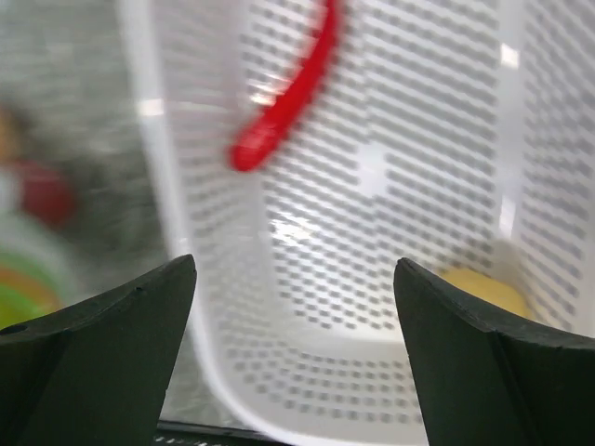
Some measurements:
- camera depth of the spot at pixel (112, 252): 0.344 m
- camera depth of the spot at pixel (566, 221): 0.209 m
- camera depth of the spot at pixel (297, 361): 0.302 m
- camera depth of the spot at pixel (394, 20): 0.243 m
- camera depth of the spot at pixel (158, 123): 0.206 m
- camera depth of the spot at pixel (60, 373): 0.070 m
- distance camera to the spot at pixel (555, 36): 0.201 m
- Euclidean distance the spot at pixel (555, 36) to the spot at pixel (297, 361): 0.282 m
